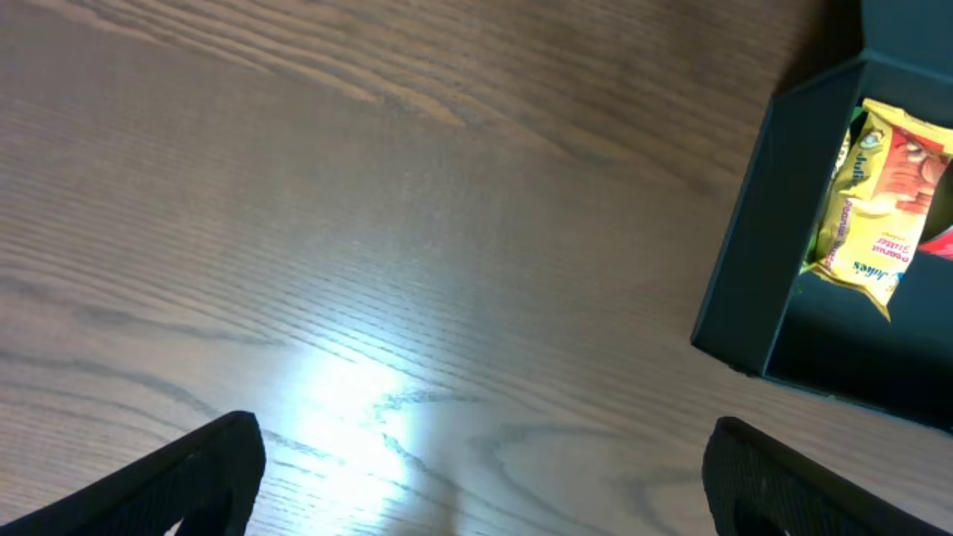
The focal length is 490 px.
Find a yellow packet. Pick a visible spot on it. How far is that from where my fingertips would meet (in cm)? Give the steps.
Where the fingertips would meet: pixel (475, 439), depth ≈ 9.5 cm
Yellow packet: pixel (898, 158), depth ≈ 27.2 cm
Ahead = object depth - fingertip depth = 27.2 - 9.5 = 17.7 cm
Right of the fingertips ≈ 23.9 cm
Down from the fingertips ≈ -9.6 cm
Straight-line distance = √(ahead² + right² + down²) = √(17.7² + 23.9² + (-9.6)²) = 31.3 cm
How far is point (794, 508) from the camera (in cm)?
6.9
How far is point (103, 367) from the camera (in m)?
0.347
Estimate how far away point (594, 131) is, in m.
0.335
